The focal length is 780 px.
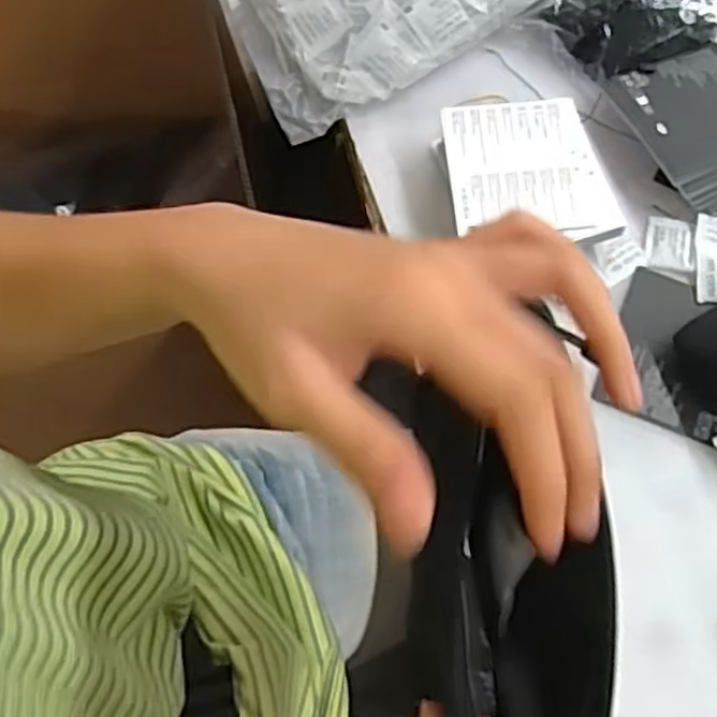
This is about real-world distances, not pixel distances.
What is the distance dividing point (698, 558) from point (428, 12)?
399 millimetres

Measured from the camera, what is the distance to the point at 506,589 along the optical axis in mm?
284

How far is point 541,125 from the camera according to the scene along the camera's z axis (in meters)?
0.500

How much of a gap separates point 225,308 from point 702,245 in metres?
0.375

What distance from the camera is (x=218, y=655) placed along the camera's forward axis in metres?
0.414

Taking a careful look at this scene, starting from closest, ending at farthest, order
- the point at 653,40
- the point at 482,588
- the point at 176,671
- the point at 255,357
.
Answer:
1. the point at 255,357
2. the point at 482,588
3. the point at 176,671
4. the point at 653,40

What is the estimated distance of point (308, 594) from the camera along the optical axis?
1.620 ft

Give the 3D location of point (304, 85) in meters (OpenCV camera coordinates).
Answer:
(-0.040, -0.203, 0.560)

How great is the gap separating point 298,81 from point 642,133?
25.4 cm

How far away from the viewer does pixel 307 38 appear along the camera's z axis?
544mm

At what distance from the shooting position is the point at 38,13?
0.999 m

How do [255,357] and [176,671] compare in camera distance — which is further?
[176,671]

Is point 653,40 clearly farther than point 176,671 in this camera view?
Yes

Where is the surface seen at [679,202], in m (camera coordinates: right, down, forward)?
(0.227, -0.110, 0.514)

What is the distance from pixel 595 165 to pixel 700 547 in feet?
0.794

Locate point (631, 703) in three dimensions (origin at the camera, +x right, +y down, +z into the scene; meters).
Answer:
(0.147, 0.179, 0.430)

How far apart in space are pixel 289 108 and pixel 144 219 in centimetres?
29.6

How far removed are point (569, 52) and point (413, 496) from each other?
46.4cm

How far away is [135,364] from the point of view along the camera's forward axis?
850mm

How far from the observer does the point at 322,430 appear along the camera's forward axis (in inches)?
8.48

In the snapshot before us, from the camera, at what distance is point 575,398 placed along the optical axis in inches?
8.73

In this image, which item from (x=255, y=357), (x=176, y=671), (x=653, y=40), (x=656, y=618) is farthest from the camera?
(x=653, y=40)
